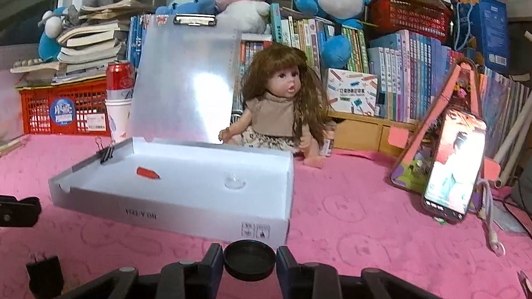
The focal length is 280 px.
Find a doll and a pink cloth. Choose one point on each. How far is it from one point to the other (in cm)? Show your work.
Doll: pixel (286, 104), depth ≈ 52.3 cm
Pink cloth: pixel (352, 221), depth ≈ 33.3 cm
Gap across the image ≈ 21.1 cm
Depth gap = 52.3 - 33.3 = 19.0 cm
Distance = √(gap across the image² + depth gap²) = √(21.1² + 19.0²) = 28.4 cm
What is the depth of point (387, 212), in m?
0.359
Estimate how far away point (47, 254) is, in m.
0.220
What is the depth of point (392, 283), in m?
0.076
